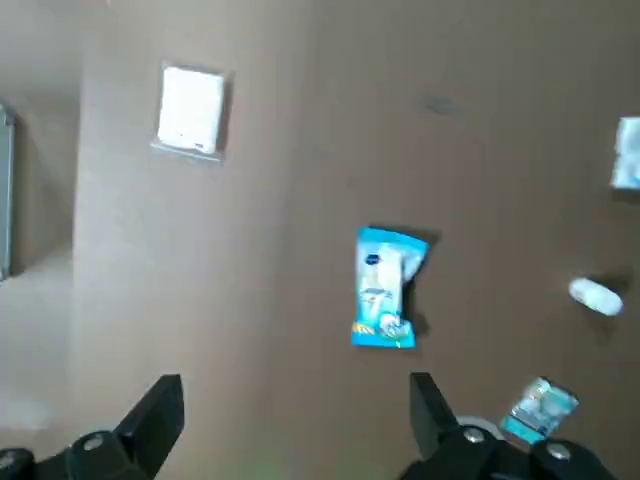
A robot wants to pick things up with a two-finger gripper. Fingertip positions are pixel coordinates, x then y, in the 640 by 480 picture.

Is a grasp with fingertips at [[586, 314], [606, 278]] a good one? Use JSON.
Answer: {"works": true}

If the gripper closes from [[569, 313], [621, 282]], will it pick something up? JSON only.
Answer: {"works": true}

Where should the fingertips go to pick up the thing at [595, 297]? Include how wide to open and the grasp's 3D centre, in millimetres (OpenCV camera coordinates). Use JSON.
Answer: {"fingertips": [[582, 312], [605, 279]], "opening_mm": 53, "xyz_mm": [370, 74, 521]}

